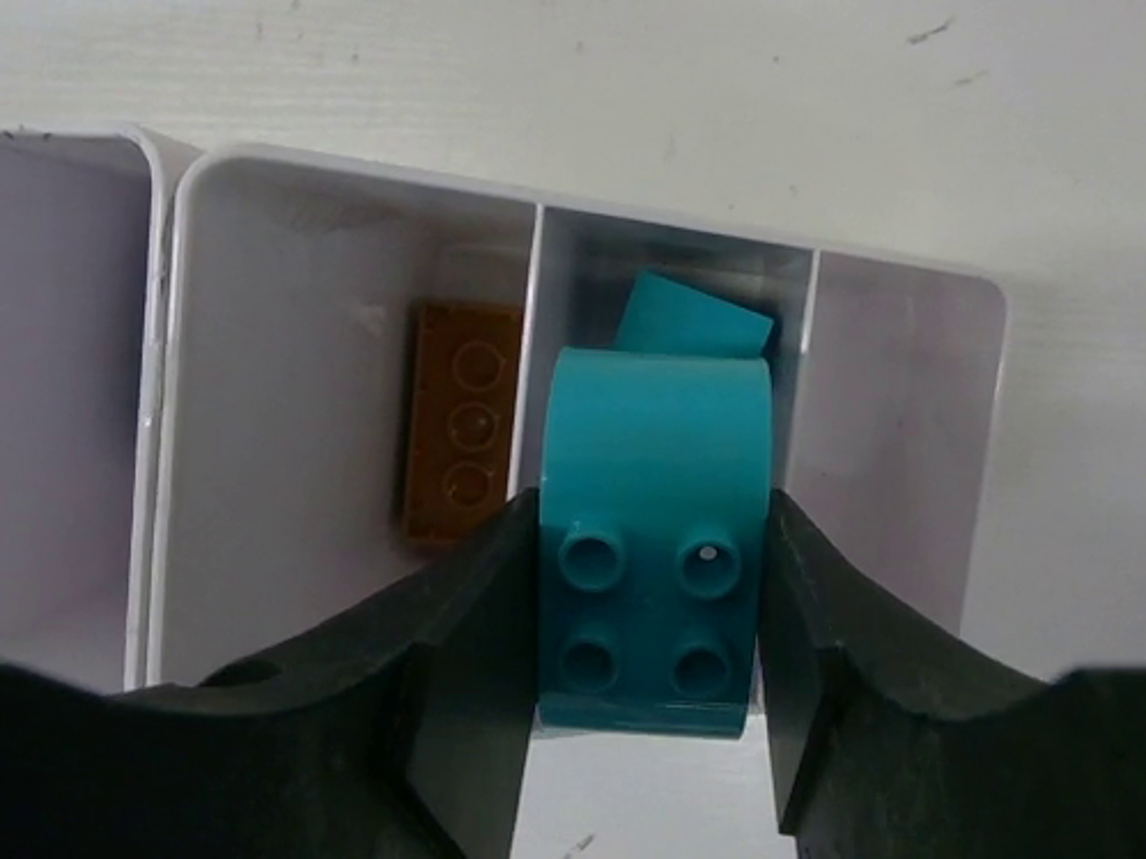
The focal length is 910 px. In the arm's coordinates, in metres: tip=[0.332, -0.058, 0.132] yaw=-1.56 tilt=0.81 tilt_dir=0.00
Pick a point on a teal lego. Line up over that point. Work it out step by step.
Teal lego: pixel (648, 538)
Spot straight below the gripper: (650, 508)
Offset right in the picture ≈ 0.000 m
Offset up in the picture ≈ -0.001 m
Picture right, in the arm's axes = (cos(yaw), sin(yaw)) = (cos(-1.56), sin(-1.56)) = (0.011, -1.000)
Picture up, in the arm's axes = (-sin(yaw), cos(yaw)) = (1.000, 0.011)
Move = offset right × picture right + offset up × picture up = 0.000 × (0.011, -1.000) + (-0.001) × (1.000, 0.011) = (-0.001, 0.000) m
New position = tip + move = (0.332, -0.058) + (-0.001, 0.000) = (0.331, -0.058) m
Distance to move = √((-0.001)² + 0.000²) = 0.001 m
Lined up before moving (within 0.02 m)? 0.001 < 0.02, so yes
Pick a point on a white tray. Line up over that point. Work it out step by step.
White tray: pixel (276, 377)
Spot straight below the gripper: (650, 508)
Offset right in the picture ≈ -0.066 m
Offset up in the picture ≈ 0.021 m
Picture right, in the arm's axes = (cos(yaw), sin(yaw)) = (cos(-1.56), sin(-1.56)) = (0.011, -1.000)
Picture up, in the arm's axes = (-sin(yaw), cos(yaw)) = (1.000, 0.011)
Move = offset right × picture right + offset up × picture up = -0.066 × (0.011, -1.000) + 0.021 × (1.000, 0.011) = (0.020, 0.066) m
New position = tip + move = (0.332, -0.058) + (0.020, 0.066) = (0.352, 0.008) m
Distance to move = √(0.020² + 0.066²) = 0.069 m
Lined up before moving (within 0.02 m)? 0.069 ≥ 0.02, so no
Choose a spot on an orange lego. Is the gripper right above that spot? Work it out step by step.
Orange lego: pixel (455, 423)
Spot straight below the gripper: (650, 508)
Offset right in the picture ≈ -0.055 m
Offset up in the picture ≈ 0.005 m
Picture right, in the arm's axes = (cos(yaw), sin(yaw)) = (cos(-1.56), sin(-1.56)) = (0.011, -1.000)
Picture up, in the arm's axes = (-sin(yaw), cos(yaw)) = (1.000, 0.011)
Move = offset right × picture right + offset up × picture up = -0.055 × (0.011, -1.000) + 0.005 × (1.000, 0.011) = (0.004, 0.055) m
New position = tip + move = (0.332, -0.058) + (0.004, 0.055) = (0.336, -0.003) m
Distance to move = √(0.004² + 0.055²) = 0.055 m
Lined up (within 0.02 m)? 0.055 ≥ 0.02, so no
